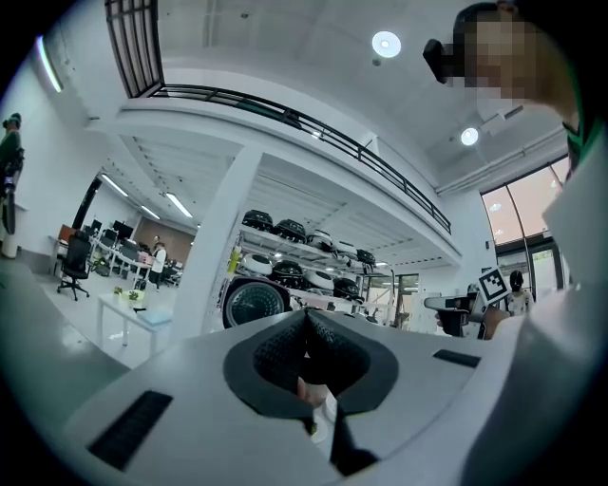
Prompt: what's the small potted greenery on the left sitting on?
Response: a white table

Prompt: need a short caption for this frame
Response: Fisheye gripper view of a bright two-level workspace

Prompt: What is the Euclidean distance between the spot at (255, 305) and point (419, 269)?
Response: Approx. 5.64 meters

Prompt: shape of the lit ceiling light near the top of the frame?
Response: round

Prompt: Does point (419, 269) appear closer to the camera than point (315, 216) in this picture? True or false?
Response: False

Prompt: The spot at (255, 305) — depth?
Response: Approx. 0.55 meters

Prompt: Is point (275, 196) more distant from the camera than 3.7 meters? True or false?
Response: False

